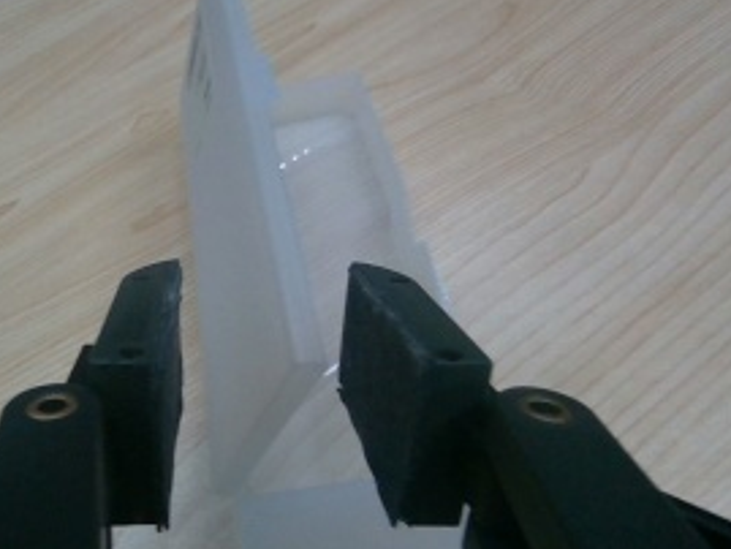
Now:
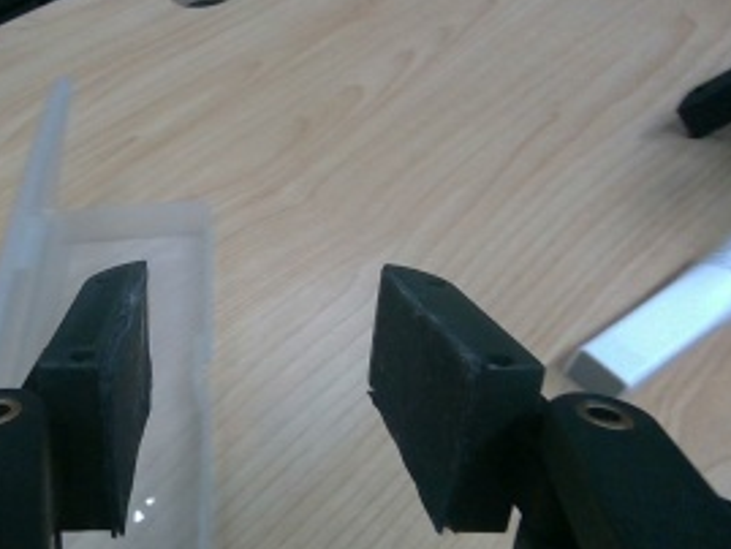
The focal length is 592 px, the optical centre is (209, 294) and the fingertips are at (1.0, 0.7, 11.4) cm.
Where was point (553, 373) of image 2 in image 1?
out of view
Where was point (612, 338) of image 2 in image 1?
out of view
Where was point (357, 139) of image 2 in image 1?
[580, 23]
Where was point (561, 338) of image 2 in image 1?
out of view
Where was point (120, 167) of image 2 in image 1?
[300, 54]
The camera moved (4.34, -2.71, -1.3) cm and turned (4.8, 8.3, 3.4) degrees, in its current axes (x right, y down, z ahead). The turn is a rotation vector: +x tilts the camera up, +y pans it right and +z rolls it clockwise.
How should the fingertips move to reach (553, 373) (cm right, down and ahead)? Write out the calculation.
In image 1: out of view, so can't triangulate
Estimated depth ≈ 21.5 cm
Right of the camera = (x − centre x) × depth ÷ focal length = (553 − 209) × 21.5 ÷ 592 = 12.5 cm
Down from the camera = (y − centre y) × depth ÷ focal length = (373 − 294) × 21.5 ÷ 592 = 2.9 cm
Offset = (right, down, depth) − fingertips = (12.5, 2.9, 21.5) − (1.0, 0.7, 11.4) = (11.5, 2.2, 10.1) cm
Is that point where the fingertips would close? no
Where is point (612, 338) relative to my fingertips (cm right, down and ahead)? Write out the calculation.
In image 1: out of view, so can't triangulate
Estimated depth ≈ 19.9 cm
Right of the camera ≈ 13.7 cm
Down from the camera ≈ 1.5 cm
Offset = (right, down, depth) − fingertips = (13.7, 1.5, 19.9) − (1.0, 0.7, 11.4) = (12.7, 0.8, 8.5) cm
Is that point where the fingertips would close? no
